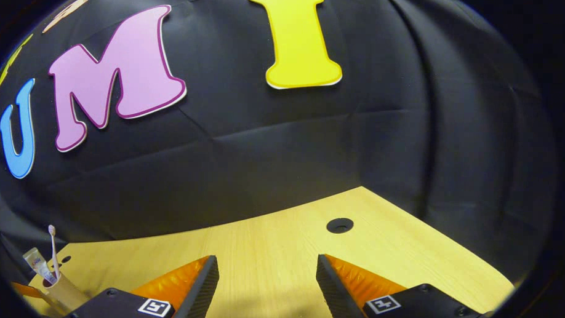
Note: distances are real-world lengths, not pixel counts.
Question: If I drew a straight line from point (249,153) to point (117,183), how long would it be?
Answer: 31.5 cm

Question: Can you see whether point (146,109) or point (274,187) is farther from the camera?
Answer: point (274,187)

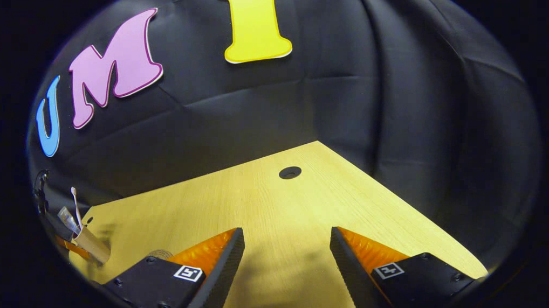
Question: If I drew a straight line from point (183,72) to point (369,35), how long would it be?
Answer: 52.7 cm

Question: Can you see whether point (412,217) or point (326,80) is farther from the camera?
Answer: point (326,80)

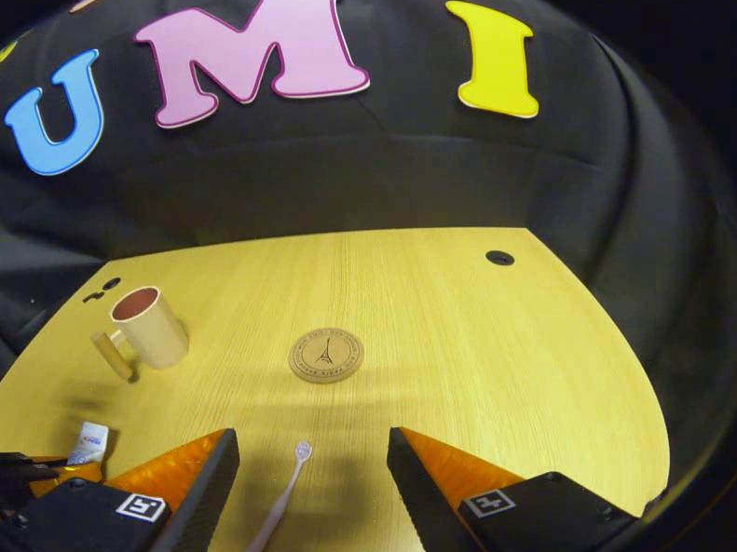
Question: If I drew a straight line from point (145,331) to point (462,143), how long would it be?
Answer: 60.0 cm

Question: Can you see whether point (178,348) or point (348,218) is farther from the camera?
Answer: point (348,218)

